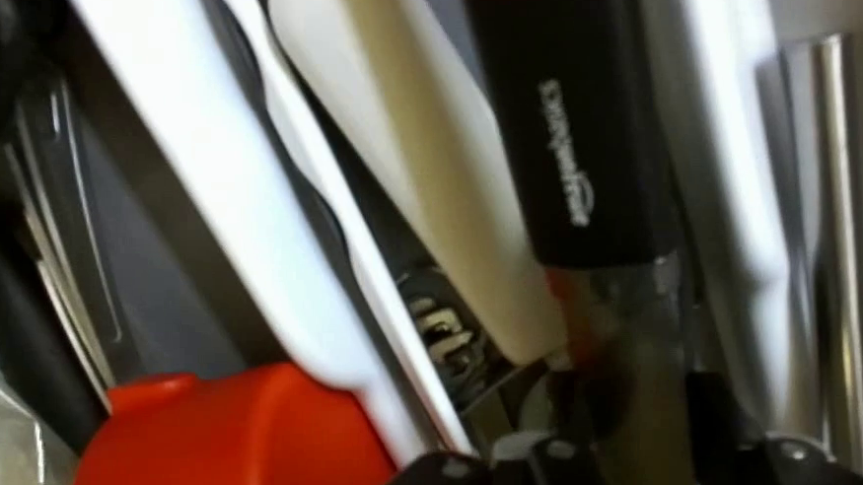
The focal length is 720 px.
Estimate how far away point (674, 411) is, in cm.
15.2
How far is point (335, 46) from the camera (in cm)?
14.7
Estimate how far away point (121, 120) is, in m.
0.180
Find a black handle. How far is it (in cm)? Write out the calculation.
Location: (558, 40)
Edges: (502, 134), (653, 105)
Span in the image = √((653 − 502)² + (134 − 105)²) = 154 px
Actual span ≈ 2.6 cm
Depth = focal length × actual span / span in the image = 720 × 2.6 / 154 = 12.2 cm
